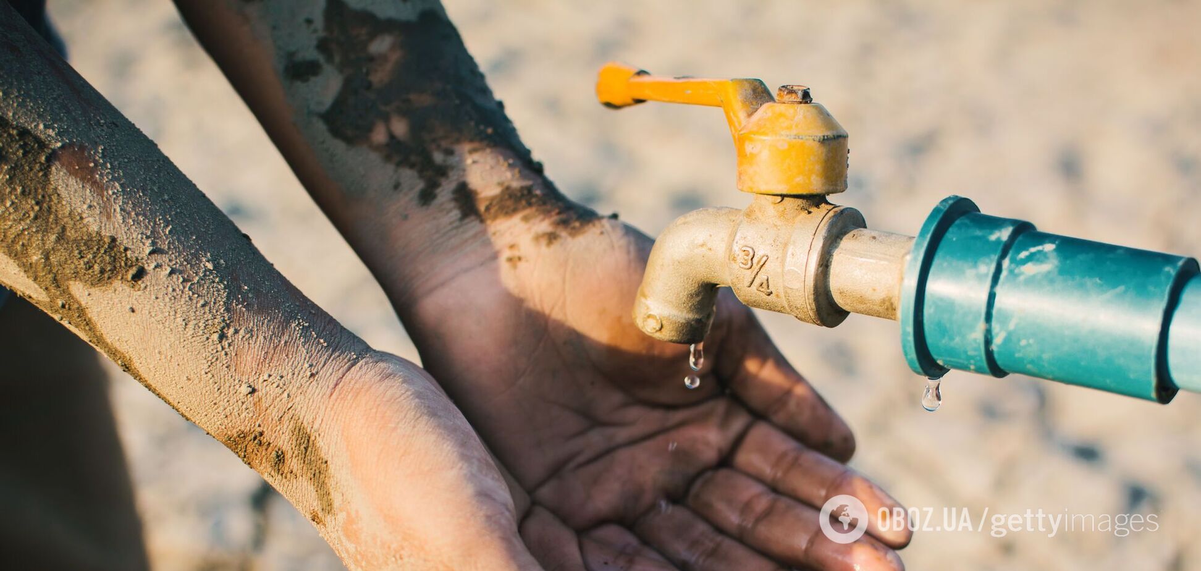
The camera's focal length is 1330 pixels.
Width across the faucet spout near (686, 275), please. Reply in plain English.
About 1.0 in across.
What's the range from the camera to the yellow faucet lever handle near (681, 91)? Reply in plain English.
15.8 in or so.
